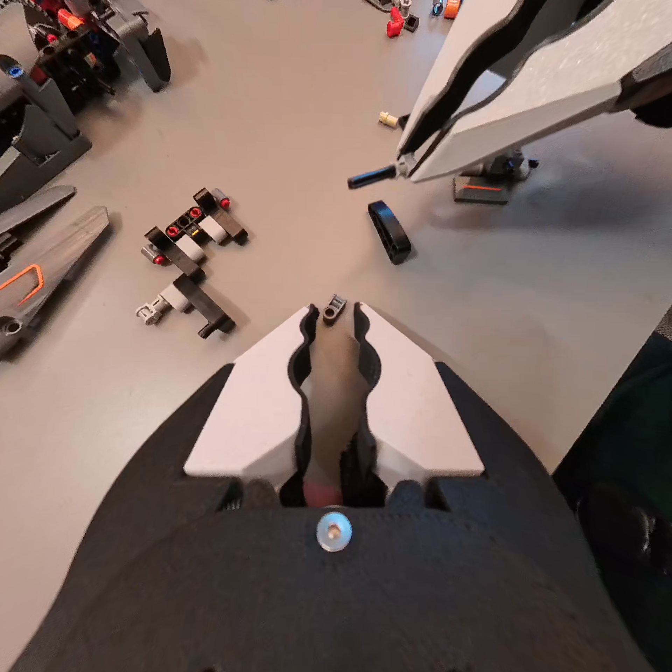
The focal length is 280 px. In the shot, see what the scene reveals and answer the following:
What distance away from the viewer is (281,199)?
0.170 metres

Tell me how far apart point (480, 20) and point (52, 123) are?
211mm

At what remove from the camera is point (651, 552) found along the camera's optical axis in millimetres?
110

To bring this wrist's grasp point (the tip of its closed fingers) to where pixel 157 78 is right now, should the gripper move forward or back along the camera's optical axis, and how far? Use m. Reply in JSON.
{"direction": "forward", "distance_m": 0.027}

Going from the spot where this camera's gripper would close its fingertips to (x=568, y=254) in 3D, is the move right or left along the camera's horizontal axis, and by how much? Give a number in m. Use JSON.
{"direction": "right", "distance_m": 0.139}

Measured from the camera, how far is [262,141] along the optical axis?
7.04 inches

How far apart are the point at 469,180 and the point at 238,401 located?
0.183 metres

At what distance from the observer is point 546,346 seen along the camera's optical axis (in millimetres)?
155

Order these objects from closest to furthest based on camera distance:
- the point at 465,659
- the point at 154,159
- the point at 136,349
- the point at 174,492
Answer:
the point at 465,659 < the point at 174,492 < the point at 136,349 < the point at 154,159

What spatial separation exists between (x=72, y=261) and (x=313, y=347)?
0.134 meters

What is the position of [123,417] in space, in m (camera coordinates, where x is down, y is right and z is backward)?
(0.041, -0.106, -0.140)

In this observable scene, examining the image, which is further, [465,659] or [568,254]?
[568,254]

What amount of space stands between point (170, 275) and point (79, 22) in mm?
156

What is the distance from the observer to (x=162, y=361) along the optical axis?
147 millimetres

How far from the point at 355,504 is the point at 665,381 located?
0.737ft

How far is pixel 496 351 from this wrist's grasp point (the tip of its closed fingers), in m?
0.091

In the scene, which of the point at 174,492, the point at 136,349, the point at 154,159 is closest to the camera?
the point at 174,492

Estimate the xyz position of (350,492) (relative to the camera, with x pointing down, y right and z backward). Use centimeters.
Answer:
(7.6, 0.7, -13.6)

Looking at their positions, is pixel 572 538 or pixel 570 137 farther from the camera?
pixel 570 137

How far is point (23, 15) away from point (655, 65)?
9.87 inches

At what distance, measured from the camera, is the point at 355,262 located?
163mm

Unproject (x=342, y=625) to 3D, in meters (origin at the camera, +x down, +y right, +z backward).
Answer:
(0.041, 0.001, -0.040)

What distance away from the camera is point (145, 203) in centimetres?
16.7

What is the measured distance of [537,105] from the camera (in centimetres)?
8.8

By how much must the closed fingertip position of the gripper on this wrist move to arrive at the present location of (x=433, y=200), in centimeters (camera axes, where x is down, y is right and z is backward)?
(-6.8, 6.0, -2.2)

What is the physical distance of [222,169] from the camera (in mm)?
173
